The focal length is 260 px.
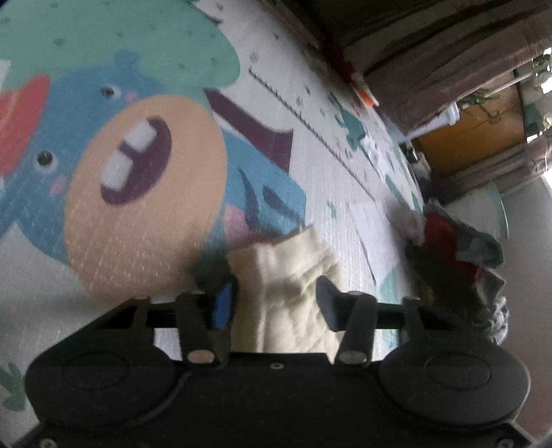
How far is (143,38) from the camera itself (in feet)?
0.57

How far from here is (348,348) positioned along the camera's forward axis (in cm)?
6.2

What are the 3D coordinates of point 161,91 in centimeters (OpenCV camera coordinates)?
(-9.6, -10.9, 17.7)

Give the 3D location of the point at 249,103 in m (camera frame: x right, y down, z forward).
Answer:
(-0.033, -0.134, 0.266)

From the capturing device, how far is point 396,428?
0.04 metres

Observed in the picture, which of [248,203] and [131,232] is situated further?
[248,203]

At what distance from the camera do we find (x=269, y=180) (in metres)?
0.24

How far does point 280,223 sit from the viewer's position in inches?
9.14

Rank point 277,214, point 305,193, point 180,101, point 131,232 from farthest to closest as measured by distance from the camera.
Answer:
point 305,193
point 277,214
point 180,101
point 131,232

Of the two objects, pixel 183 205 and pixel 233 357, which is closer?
pixel 233 357

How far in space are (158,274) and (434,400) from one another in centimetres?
14.0

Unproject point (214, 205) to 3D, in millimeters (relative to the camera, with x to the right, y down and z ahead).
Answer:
(-47, -13, 182)

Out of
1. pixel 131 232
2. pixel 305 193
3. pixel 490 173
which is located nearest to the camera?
pixel 131 232

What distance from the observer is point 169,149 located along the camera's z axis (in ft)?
0.55

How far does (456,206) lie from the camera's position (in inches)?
47.85

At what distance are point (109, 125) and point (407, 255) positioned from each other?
1.917 ft

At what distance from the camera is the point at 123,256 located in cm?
12.1

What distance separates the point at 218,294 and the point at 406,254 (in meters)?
0.54

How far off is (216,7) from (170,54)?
0.724 ft

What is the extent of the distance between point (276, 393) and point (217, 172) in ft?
0.57

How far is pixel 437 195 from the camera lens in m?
1.39

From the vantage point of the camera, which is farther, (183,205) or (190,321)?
(183,205)

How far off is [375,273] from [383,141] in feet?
2.07
